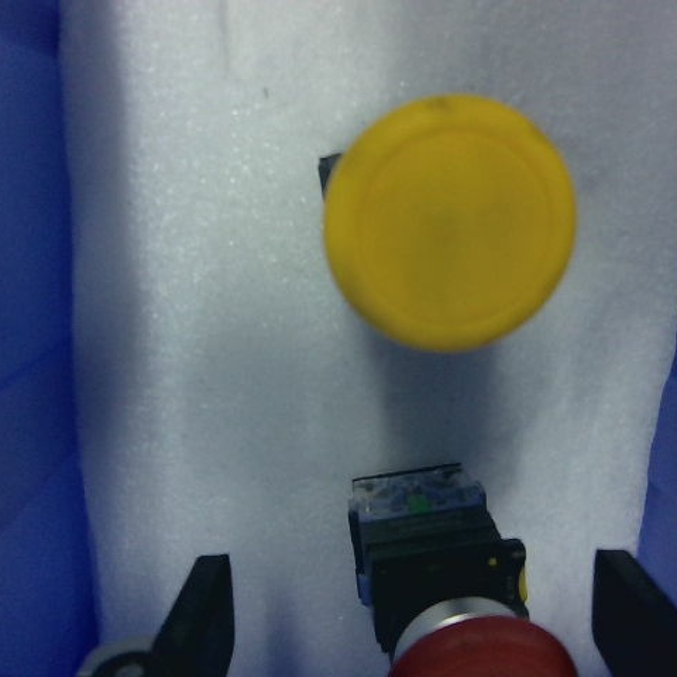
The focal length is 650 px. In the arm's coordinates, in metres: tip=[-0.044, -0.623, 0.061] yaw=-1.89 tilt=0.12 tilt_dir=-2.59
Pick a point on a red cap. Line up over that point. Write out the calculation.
Red cap: at (492, 645)
Going straight down, the gripper lands at: (408, 575)
Error right in the picture ~ 0.008 m
Error up in the picture ~ 0.012 m (measured in the arm's xy plane; from this camera angle, the point appears below the landing spot)
Picture right, in the arm's axes = (cos(yaw), sin(yaw)) = (cos(-1.89), sin(-1.89)) = (-0.314, -0.949)
Picture up, in the arm's axes = (-sin(yaw), cos(yaw)) = (0.949, -0.314)
Move = error right * picture right + error up * picture up = 0.008 * (-0.314, -0.949) + 0.012 * (0.949, -0.314) = (0.009, -0.011) m
Goal = tip + move = (-0.044, -0.623) + (0.009, -0.011) = (-0.035, -0.634) m
Length of the move = sqrt(0.009**2 + (-0.011)**2) = 0.014 m
Lined up already (within 0.02 m)? 0.014 < 0.02, so yes
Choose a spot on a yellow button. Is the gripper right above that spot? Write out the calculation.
Yellow button: at (449, 219)
Going straight down, the gripper lands at: (408, 575)
Error right in the picture ~ -0.002 m
Error up in the picture ~ 0.087 m
Picture right, in the arm's axes = (cos(yaw), sin(yaw)) = (cos(-1.89), sin(-1.89)) = (-0.314, -0.949)
Picture up, in the arm's axes = (-sin(yaw), cos(yaw)) = (0.949, -0.314)
Move = error right * picture right + error up * picture up = -0.002 * (-0.314, -0.949) + 0.087 * (0.949, -0.314) = (0.083, -0.025) m
Goal = tip + move = (-0.044, -0.623) + (0.083, -0.025) = (0.039, -0.648) m
Length of the move = sqrt(0.083**2 + (-0.025)**2) = 0.087 m
Lined up (within 0.02 m)? 0.087 >= 0.02, so no
